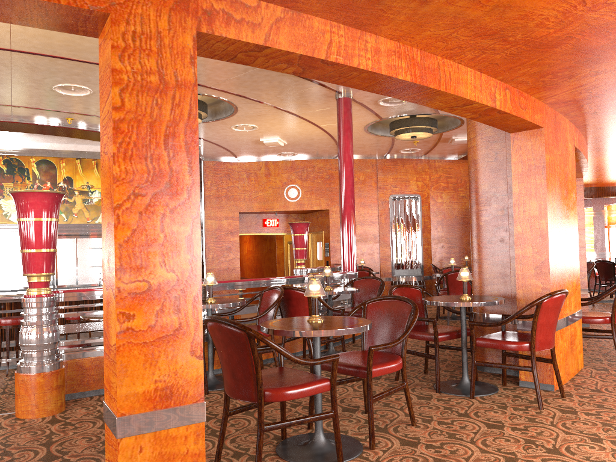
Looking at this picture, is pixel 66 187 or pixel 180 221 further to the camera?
pixel 66 187

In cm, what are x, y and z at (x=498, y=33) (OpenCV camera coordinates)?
(100, -108, 282)

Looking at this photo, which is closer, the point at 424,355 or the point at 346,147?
the point at 424,355

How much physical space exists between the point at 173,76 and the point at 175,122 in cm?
19

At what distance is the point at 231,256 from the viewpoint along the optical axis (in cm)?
1163

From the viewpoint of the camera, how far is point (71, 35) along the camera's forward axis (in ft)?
16.3

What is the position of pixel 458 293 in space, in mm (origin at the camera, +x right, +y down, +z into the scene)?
(2217, 807, 7848)

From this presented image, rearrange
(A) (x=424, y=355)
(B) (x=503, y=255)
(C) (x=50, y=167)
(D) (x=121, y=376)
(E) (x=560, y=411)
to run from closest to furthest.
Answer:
(D) (x=121, y=376) → (E) (x=560, y=411) → (A) (x=424, y=355) → (B) (x=503, y=255) → (C) (x=50, y=167)

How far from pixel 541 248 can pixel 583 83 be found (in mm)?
1254

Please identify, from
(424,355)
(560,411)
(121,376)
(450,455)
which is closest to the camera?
(121,376)

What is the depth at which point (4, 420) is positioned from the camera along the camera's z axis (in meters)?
3.76

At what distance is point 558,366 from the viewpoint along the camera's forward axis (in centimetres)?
423

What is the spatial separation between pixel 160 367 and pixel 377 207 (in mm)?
10025

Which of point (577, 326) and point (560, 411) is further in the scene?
point (577, 326)

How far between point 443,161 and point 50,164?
8.33m

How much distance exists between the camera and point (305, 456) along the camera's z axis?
2.91 m

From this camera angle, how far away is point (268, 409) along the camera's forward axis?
12.6 feet

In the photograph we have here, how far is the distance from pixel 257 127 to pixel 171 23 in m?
6.65

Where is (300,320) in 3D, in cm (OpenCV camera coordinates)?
(-4, 49, 319)

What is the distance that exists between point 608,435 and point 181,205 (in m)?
2.80

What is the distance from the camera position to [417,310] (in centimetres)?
337

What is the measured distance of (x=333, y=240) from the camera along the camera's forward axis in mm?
11596

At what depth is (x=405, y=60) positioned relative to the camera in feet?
9.60
